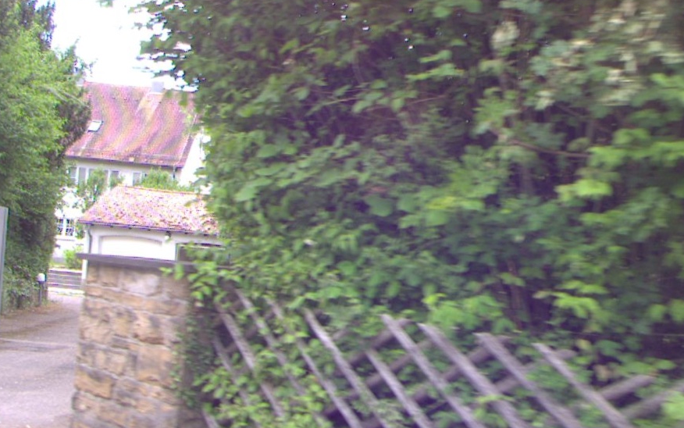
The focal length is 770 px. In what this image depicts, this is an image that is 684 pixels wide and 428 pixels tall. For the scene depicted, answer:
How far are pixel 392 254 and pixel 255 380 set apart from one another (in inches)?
34.7

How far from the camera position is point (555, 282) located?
280cm

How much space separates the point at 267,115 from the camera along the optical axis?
3.49m

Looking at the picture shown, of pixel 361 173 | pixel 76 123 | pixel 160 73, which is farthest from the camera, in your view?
pixel 76 123

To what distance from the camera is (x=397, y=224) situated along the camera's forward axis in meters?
3.38

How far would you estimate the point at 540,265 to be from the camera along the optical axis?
2755 millimetres

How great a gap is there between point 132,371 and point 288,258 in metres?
0.94

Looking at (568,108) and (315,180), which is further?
(315,180)

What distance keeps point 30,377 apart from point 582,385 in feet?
23.4

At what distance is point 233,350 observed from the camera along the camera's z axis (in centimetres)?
350

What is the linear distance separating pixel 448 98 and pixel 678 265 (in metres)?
1.11

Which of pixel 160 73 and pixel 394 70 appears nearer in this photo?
pixel 394 70

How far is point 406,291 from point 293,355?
55 cm

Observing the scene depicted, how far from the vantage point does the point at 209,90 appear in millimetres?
4018

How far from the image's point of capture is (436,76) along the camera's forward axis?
2794 millimetres

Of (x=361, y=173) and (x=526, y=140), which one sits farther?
(x=361, y=173)

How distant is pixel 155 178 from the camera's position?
130 feet

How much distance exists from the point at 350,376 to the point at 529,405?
28.1 inches

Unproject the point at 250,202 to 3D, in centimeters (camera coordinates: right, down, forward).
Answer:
(-39, -4, 334)

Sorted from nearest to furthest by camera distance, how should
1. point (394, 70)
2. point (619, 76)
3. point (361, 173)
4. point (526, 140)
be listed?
1. point (619, 76)
2. point (526, 140)
3. point (394, 70)
4. point (361, 173)

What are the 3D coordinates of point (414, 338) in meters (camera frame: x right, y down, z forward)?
(0.29, 0.48, 3.07)

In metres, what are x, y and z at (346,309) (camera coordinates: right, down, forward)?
(0.02, 0.37, 3.12)

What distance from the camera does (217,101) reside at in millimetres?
3933
